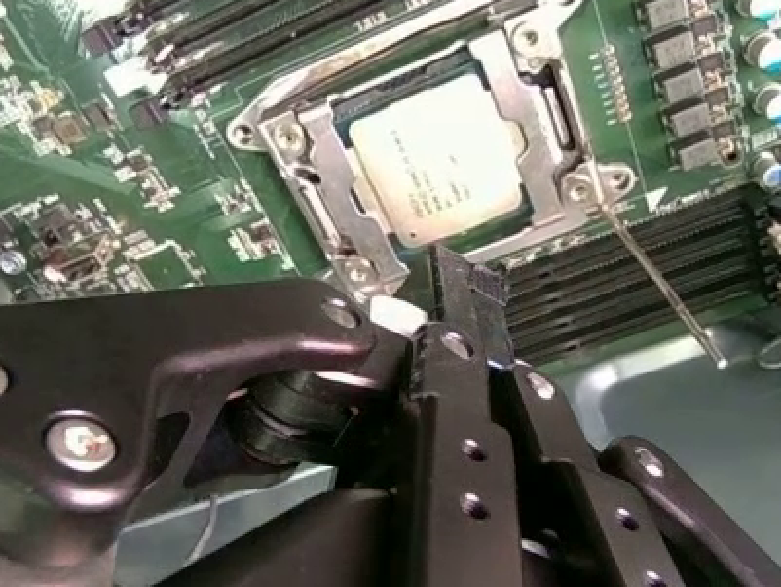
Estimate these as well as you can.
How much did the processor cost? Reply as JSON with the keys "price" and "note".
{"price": null, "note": "The photo can't show what the processor cost."}
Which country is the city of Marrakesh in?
Marrakesh is in Morocco.
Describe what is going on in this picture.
A black mechanical gripper reaches in over a computer circuit board. A processor sits in a metal socket frame near the top, with memory slots and small electronic parts around it.
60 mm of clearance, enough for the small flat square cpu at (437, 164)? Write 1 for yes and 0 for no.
1
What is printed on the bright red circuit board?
The circuit board is green, not red.
